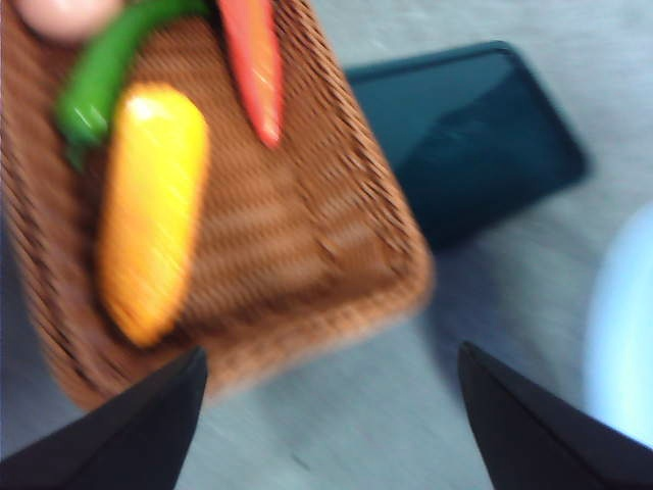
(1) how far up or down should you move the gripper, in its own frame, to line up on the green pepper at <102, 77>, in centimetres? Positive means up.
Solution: 6.8
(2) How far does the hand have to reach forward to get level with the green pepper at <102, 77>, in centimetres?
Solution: 18.2
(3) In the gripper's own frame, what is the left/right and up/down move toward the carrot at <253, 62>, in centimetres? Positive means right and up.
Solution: [-5.4, 7.7]
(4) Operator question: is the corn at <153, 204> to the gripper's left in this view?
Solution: yes
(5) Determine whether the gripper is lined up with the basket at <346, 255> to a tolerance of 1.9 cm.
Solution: no
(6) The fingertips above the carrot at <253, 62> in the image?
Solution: no
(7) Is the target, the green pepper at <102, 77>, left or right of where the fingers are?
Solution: left
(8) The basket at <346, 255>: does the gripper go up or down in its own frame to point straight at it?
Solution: down
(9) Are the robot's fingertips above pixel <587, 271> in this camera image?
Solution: no
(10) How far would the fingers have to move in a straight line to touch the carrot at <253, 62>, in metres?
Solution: 0.244
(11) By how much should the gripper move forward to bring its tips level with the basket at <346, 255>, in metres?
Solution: 0.175
